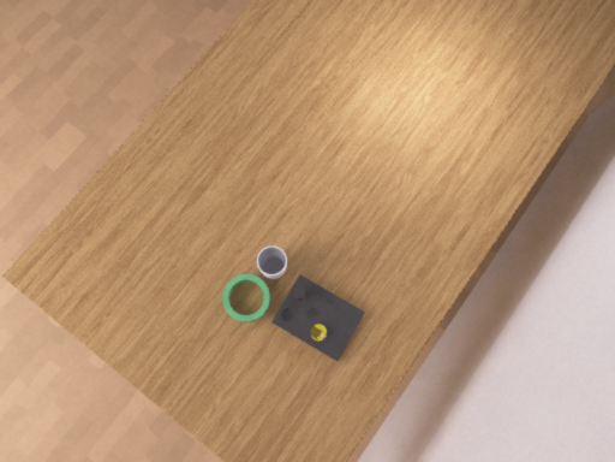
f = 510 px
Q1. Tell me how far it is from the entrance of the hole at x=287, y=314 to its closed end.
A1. About 0.6cm.

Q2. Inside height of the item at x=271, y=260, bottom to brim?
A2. About 7.7cm.

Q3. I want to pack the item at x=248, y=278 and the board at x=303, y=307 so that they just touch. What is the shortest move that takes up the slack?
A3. About 2.3cm.

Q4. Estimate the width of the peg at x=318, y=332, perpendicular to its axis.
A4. About 3.4cm.

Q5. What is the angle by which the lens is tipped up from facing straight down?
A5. About 14°.

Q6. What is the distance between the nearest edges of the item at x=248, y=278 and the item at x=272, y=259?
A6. About 1.1cm.

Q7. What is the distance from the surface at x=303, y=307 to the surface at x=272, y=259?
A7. About 12.8cm.

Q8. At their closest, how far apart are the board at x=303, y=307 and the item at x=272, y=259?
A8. About 3.1cm.

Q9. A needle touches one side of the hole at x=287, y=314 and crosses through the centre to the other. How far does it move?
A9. About 2.6cm.

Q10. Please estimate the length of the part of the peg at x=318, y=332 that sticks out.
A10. About 0.7cm.

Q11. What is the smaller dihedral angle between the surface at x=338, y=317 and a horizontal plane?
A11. About 0°.

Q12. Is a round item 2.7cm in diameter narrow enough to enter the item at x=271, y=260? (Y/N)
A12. Y.

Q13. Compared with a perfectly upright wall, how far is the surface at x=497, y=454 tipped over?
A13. About 0°.

